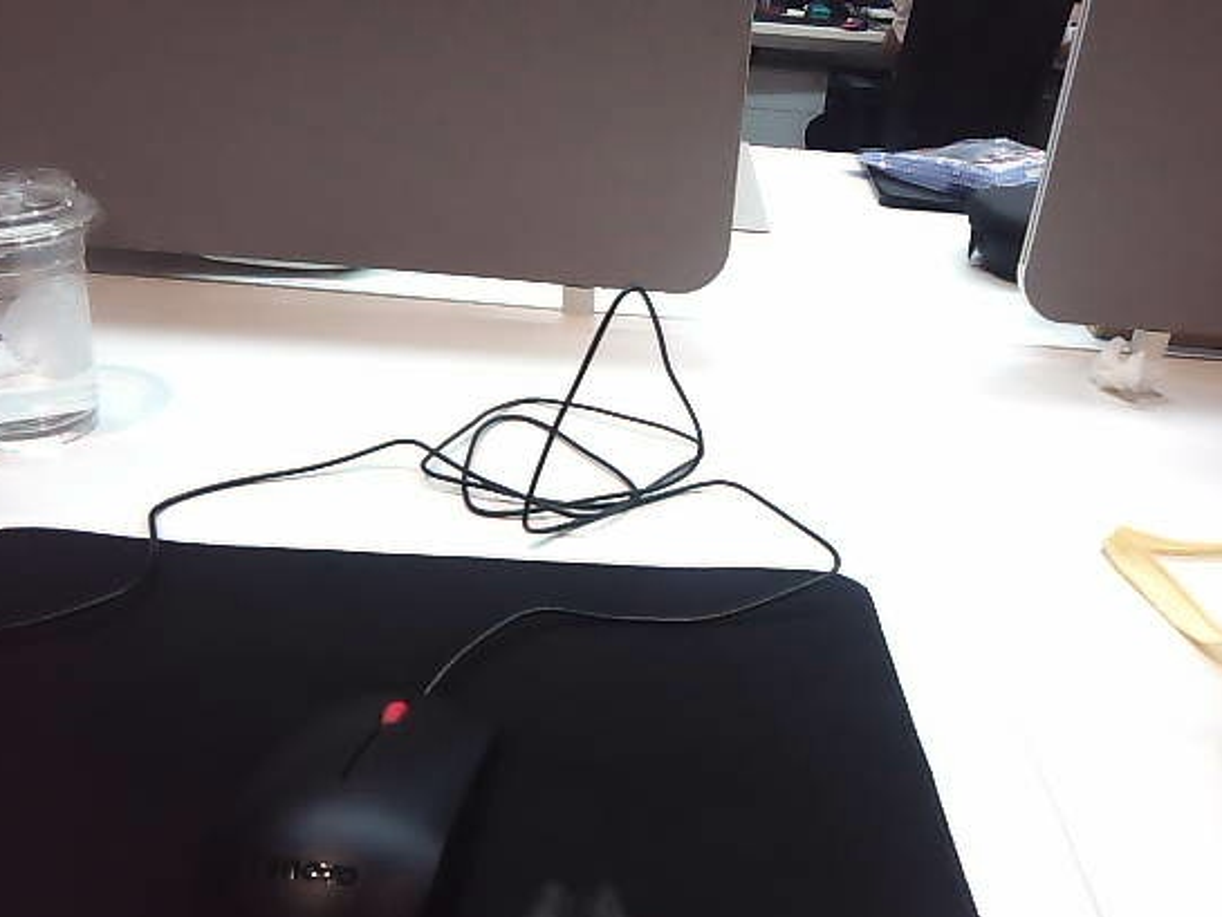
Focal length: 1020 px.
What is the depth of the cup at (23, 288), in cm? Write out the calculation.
Physical size: about 12.5 cm
Edge pixels: (23, 173), (23, 447)
Size in pixels = 447 - 173 = 274 px
Distance from the camera = focal length * physical size / size in pixels = 1020 * 12.5 / 274 = 46.5 cm
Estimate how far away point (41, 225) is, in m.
0.436
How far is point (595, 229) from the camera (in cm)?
67.6
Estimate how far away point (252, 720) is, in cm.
32.6
